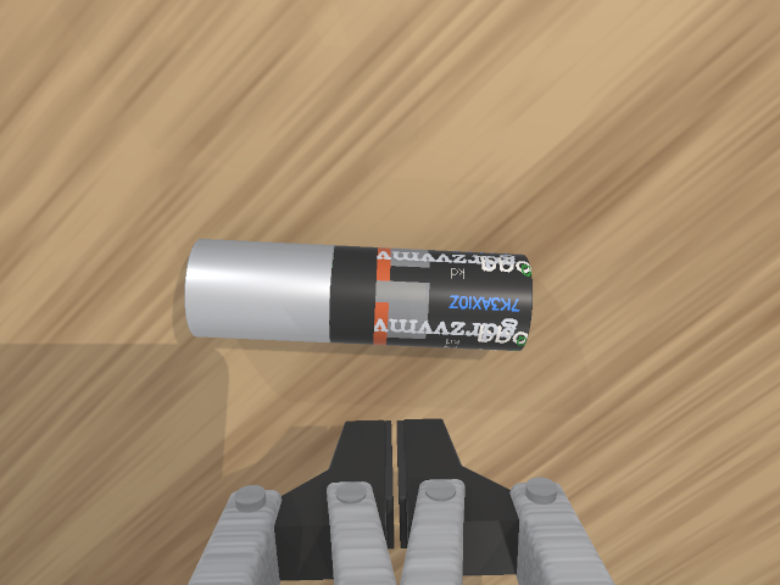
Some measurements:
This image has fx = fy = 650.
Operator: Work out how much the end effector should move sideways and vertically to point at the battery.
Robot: 0.7 cm to the left / 2.4 cm up
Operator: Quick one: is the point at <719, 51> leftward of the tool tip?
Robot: no
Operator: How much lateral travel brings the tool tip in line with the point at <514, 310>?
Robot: 2.4 cm to the right
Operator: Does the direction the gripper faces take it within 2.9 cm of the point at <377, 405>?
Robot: yes
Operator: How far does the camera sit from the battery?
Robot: 12.9 cm
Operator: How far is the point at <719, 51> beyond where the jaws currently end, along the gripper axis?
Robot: 3.3 cm
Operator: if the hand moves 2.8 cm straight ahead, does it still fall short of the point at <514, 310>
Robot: no
